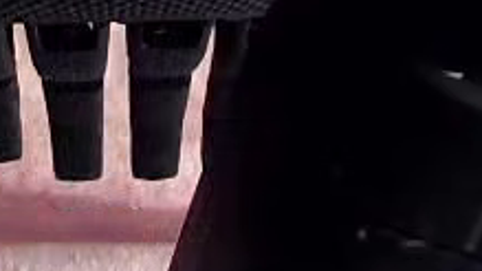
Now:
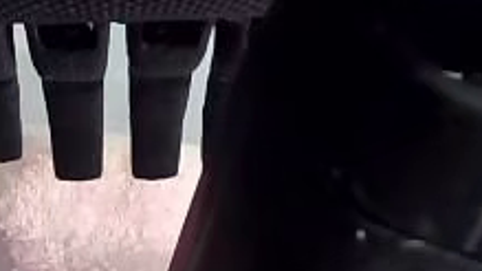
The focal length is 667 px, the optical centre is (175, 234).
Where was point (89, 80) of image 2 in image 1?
on the gripper
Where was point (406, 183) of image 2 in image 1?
on the gripper
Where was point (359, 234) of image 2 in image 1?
on the gripper
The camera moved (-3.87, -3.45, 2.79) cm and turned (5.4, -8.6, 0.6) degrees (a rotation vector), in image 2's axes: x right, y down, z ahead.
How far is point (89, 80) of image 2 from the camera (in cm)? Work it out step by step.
In image 1: it moves with the camera, so can't triangulate
Depth ≈ 14.8 cm
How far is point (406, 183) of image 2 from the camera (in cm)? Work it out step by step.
In image 1: it moves with the camera, so can't triangulate
Depth ≈ 4.2 cm
